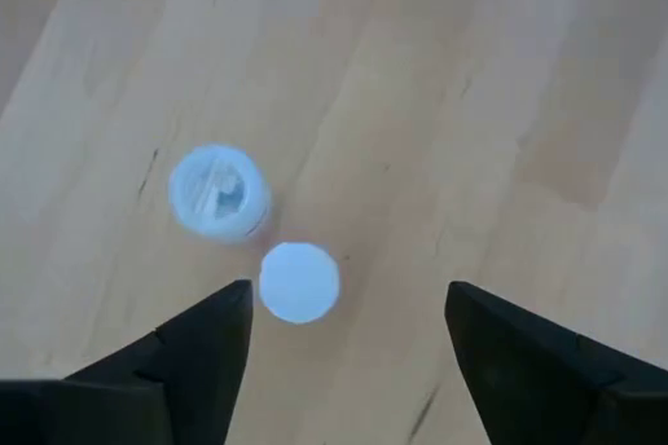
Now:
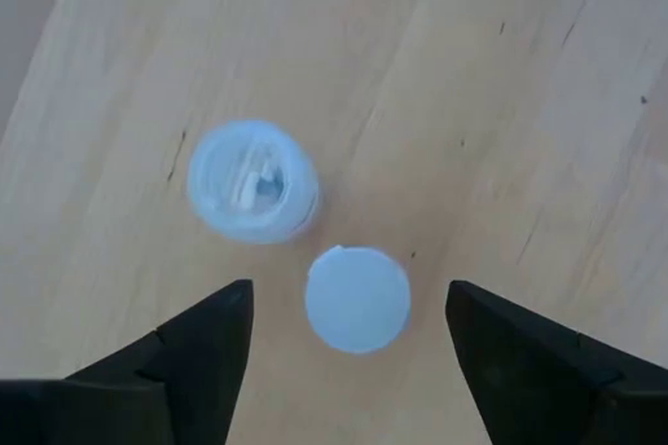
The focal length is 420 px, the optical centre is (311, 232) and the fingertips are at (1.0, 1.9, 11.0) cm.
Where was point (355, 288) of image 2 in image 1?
[298, 274]
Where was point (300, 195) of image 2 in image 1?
[255, 206]
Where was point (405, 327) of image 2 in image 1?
[337, 309]
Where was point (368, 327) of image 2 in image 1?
[307, 305]
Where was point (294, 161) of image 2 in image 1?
[252, 178]
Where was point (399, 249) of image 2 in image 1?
[335, 250]
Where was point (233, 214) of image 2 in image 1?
[199, 220]
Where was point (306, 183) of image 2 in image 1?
[260, 196]
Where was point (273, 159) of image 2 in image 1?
[232, 177]
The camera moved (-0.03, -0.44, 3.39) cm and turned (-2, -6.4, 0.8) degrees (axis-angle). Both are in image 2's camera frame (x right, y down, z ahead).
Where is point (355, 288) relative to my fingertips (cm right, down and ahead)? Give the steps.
In image 1: (298, 274)
Lens distortion: small
Without the rotation = (298, 274) rotated by (2, 6.4, -0.8) degrees = (345, 259)
Parallax in y = 259 − 288 = -29 px
Pixels from centre = 259 − 232 = 27 px
Depth = (focal length × move down − pixels from centre × move ahead) ÷ parallax = (420 × (-0.44) − 27 × 3.39) ÷ (-29) = (-184.8 − 91.53) ÷ (-29) = -276.33 ÷ (-29) = 9.5 cm
Right of the camera = (x − centre x) × depth ÷ focal length = (355 − 311) × 9.5 ÷ 420 = 1.0 cm
Down from the camera = (y − centre y) × depth ÷ focal length = (288 − 232) × 9.5 ÷ 420 = 1.3 cm
Offset = (right, down, depth) − fingertips = (1.0, 1.3, 9.5) − (1.0, 1.9, 11.0) = (0.0, -0.6, -1.5) cm
Between the fingers? maybe
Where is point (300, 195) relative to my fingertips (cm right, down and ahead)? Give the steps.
In image 1: (255, 206)
Lens distortion: small
Without the rotation = (255, 206) rotated by (2, 6.4, -0.8) degrees = (302, 192)
Parallax in y = 192 − 195 = -3 px, too small to triangulate
Depth ≈ 11.1 cm
Right of the camera = (x − centre x) × depth ÷ focal length = (300 − 311) × 11.1 ÷ 420 = -0.3 cm
Down from the camera = (y − centre y) × depth ÷ focal length = (195 − 232) × 11.1 ÷ 420 = -1.0 cm
Offset = (right, down, depth) − fingertips = (-0.3, -1.0, 11.1) − (1.0, 1.9, 11.0) = (-1.3, -2.9, 0.1) cm
Between the fingers? no
